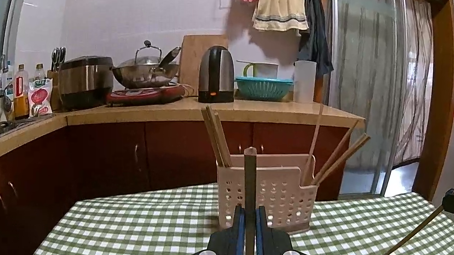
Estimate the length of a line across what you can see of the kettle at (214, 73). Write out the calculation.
Actual size ≈ 14.1 cm
Opposite edges: (198, 73), (234, 75)
Size in the image = √((234 − 198)² + (75 − 73)²) = 36 px
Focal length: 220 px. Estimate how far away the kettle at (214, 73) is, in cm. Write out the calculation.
Distance from the camera = focal length × actual size ÷ size in the image = 220 × 14.1 ÷ 36 = 86.2 cm
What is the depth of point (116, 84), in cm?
99.2
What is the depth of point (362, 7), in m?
1.299
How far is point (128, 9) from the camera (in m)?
0.966
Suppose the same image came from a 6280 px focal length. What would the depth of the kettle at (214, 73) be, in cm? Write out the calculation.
Distance from the camera = focal length × actual size ÷ size in the image = 6280 × 14.1 ÷ 36 = 2459.7 cm
